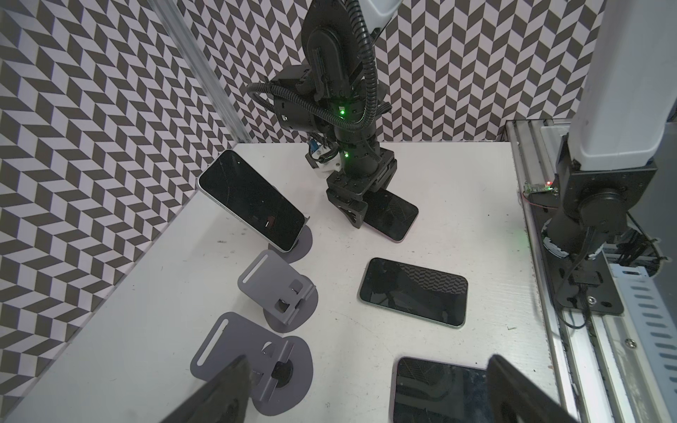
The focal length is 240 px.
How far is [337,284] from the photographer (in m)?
0.368

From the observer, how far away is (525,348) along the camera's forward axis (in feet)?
0.921

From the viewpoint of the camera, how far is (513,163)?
45.8 cm

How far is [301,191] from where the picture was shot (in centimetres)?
51.2

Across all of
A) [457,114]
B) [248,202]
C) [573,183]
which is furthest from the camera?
[457,114]

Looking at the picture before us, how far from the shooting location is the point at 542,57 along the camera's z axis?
0.441 m

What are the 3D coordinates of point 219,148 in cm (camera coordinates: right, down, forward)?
(-40.6, -21.6, 66.3)

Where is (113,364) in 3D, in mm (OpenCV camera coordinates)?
(-380, 188, 356)

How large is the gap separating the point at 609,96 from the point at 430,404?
31.4cm

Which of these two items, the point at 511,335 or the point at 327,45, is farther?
the point at 511,335

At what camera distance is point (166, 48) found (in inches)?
20.29

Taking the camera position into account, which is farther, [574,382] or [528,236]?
[528,236]

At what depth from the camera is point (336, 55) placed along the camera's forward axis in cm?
22.6

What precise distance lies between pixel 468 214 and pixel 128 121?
0.665 meters

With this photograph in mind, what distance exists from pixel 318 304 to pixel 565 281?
1.041 ft

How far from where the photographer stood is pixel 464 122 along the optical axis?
1.831ft

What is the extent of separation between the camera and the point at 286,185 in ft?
1.738

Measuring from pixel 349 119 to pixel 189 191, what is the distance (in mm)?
526

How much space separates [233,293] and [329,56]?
1.160ft

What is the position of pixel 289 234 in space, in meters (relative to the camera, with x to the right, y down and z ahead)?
(-0.118, 0.007, 0.376)

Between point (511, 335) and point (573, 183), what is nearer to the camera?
point (573, 183)

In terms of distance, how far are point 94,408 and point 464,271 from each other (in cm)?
54.6

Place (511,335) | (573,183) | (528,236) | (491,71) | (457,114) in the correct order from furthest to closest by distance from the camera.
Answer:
(457,114)
(491,71)
(528,236)
(511,335)
(573,183)
